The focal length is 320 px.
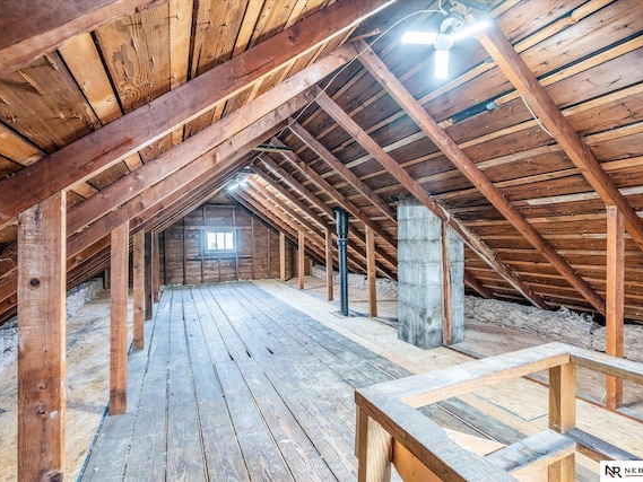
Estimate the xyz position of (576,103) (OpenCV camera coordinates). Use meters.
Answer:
(1.60, -0.87, 2.01)

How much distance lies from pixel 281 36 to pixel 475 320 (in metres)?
5.33

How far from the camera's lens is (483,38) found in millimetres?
1795

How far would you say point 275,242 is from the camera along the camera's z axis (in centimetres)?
1094

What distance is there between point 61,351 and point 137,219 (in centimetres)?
261

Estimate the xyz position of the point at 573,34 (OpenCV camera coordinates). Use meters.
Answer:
(1.35, -1.11, 1.72)

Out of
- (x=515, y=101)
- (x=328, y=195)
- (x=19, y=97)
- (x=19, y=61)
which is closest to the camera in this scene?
(x=19, y=61)

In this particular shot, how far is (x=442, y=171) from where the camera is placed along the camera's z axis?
3251 mm

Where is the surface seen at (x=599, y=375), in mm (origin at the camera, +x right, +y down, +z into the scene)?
(2739, 1325, 3155)

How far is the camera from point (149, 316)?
551 cm

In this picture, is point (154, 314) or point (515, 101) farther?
point (154, 314)

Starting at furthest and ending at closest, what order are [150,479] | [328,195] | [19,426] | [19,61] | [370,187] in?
[328,195] → [370,187] → [150,479] → [19,426] → [19,61]

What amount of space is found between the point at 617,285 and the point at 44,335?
11.6 ft

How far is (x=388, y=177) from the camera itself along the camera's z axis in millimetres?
3901

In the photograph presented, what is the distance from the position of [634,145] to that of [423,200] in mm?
1825

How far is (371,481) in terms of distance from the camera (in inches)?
32.8

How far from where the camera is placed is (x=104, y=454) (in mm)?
2012

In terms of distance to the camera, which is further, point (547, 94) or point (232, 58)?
point (547, 94)

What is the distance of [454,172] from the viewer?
10.3ft

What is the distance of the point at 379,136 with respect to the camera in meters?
3.32

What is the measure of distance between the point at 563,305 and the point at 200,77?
489cm

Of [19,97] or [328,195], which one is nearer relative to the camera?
[19,97]

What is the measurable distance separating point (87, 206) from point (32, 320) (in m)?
0.77
